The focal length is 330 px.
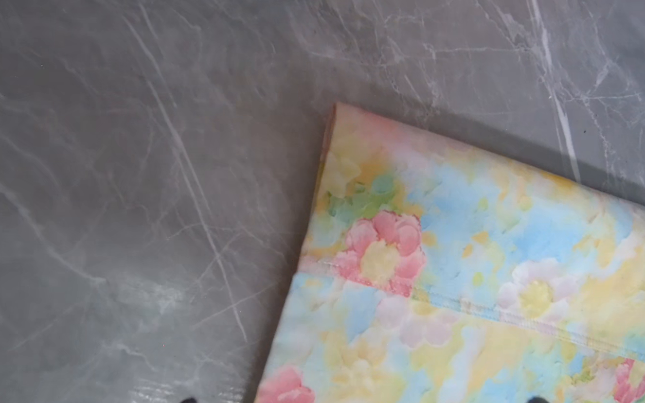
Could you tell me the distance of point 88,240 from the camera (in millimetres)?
154

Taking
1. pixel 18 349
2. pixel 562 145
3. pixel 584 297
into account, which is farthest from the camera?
pixel 562 145

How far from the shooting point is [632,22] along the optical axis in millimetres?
198

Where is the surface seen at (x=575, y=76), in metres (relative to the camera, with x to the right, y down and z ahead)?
(0.159, -0.073, 0.192)

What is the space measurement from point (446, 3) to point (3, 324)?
9.82 inches

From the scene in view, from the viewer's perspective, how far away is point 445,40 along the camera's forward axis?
0.585 ft

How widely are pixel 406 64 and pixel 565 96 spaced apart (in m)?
0.108

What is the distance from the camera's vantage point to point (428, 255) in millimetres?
161

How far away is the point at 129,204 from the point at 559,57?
0.246m

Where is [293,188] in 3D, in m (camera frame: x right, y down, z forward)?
(-0.014, -0.005, 0.168)

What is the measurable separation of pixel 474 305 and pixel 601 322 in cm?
8.9

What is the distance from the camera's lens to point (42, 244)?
0.152 metres

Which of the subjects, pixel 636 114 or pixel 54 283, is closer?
pixel 54 283

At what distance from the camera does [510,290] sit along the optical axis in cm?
16.8

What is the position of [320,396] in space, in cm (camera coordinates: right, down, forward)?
(-0.1, 9.1, 15.6)

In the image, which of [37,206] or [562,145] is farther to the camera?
[562,145]

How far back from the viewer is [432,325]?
0.164 meters

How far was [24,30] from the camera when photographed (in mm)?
151

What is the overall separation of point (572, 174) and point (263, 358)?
21.4 centimetres

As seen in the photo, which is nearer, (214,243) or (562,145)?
(214,243)

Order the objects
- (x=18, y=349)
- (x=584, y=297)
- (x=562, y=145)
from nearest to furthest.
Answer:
1. (x=18, y=349)
2. (x=584, y=297)
3. (x=562, y=145)

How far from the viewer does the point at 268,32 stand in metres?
0.165

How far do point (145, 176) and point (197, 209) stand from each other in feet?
0.081
